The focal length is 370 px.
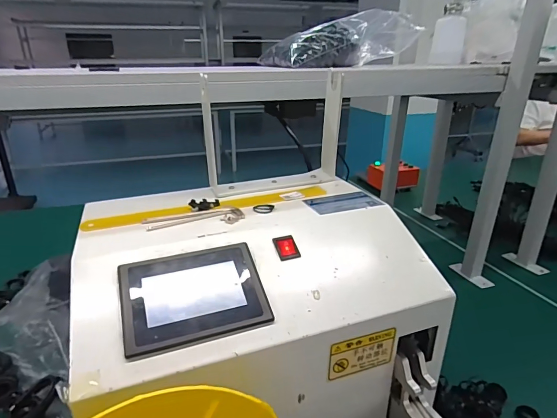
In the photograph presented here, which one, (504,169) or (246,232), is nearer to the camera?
(246,232)

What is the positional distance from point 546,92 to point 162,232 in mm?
814

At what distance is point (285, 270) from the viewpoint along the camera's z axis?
1.333 ft

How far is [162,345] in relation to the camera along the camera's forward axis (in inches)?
12.72

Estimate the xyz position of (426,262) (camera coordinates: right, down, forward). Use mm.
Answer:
(174, 63, 439)

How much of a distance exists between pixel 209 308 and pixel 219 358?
0.05 m

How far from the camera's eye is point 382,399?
44.9 centimetres

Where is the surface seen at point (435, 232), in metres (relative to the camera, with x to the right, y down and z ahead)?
(0.436, 0.066, 1.039)

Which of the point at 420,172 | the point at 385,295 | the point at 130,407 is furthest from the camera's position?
the point at 420,172

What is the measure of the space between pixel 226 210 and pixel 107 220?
0.15 m

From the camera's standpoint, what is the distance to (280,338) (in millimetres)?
350

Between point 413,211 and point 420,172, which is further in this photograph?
point 420,172

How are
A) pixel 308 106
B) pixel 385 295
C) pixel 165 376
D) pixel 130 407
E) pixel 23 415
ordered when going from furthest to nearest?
1. pixel 308 106
2. pixel 23 415
3. pixel 385 295
4. pixel 165 376
5. pixel 130 407

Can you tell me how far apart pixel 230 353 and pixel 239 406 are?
0.170 feet

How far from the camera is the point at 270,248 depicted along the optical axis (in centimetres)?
42.2

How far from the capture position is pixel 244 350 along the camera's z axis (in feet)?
1.11

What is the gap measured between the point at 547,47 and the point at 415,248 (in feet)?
2.10

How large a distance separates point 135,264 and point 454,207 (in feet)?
3.43

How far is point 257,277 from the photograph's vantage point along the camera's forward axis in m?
0.39

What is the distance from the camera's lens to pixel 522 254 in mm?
890

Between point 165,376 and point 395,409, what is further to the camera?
point 395,409

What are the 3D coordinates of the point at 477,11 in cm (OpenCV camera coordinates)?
(43.4, -43.1, 81.7)

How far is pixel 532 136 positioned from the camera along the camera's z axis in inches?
64.44
